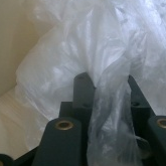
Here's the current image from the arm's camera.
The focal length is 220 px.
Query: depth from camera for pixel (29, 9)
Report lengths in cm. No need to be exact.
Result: 14cm.
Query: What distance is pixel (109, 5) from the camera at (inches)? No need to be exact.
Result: 5in.
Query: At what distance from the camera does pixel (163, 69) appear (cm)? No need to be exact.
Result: 12cm.
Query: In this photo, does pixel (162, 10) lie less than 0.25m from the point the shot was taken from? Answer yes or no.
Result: Yes.
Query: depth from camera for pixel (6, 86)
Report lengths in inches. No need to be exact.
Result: 8in.
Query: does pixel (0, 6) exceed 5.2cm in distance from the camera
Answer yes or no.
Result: Yes.
